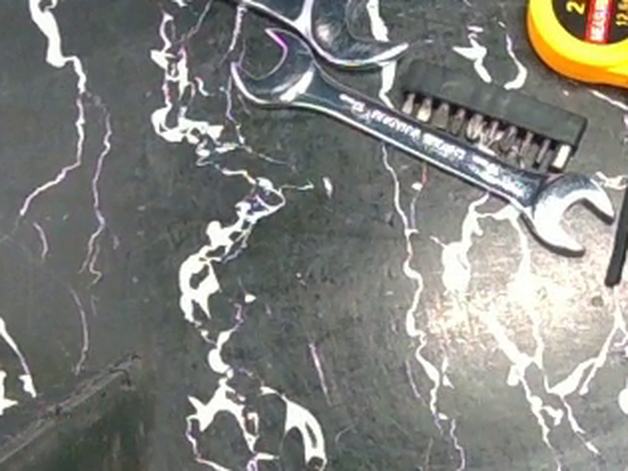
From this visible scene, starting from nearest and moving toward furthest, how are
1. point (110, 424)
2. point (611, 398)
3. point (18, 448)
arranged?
point (18, 448), point (110, 424), point (611, 398)

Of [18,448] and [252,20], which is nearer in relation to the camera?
[18,448]

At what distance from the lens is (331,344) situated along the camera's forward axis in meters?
0.348

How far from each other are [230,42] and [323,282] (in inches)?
4.56

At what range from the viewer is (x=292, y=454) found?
340mm

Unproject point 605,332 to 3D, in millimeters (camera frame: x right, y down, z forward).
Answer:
(116, 38, 331)

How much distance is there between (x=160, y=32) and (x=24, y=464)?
31.5cm

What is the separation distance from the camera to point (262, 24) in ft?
1.274

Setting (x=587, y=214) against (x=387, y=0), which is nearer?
(x=587, y=214)

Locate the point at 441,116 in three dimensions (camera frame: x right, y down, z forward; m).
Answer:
(0.054, -0.049, 0.359)

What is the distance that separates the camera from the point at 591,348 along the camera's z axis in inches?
13.00

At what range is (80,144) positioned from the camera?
1.273 feet

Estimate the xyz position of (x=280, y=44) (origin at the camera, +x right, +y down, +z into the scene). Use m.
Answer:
(-0.013, -0.082, 0.381)

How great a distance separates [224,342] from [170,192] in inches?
2.70

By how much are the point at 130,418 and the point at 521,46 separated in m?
0.278

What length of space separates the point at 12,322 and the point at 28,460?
0.926 ft

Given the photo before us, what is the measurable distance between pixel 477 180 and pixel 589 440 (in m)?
0.113

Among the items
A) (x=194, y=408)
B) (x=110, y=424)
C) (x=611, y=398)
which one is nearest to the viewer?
(x=110, y=424)

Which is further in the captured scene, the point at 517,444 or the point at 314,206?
the point at 314,206

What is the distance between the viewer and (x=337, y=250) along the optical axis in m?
0.357

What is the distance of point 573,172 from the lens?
34.9 cm

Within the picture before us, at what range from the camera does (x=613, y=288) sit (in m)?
0.335

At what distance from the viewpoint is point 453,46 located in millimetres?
372
